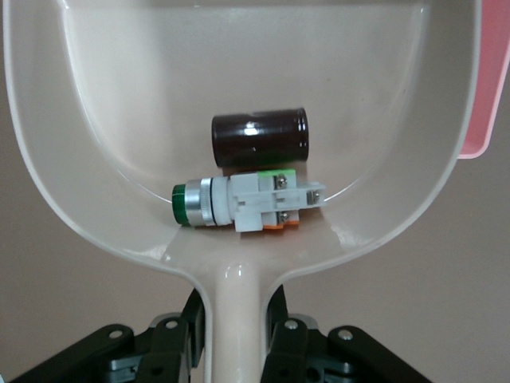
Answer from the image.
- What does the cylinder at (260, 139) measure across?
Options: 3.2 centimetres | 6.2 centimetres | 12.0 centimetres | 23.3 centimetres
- 3.2 centimetres
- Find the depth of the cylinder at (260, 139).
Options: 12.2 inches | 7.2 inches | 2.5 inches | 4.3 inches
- 7.2 inches
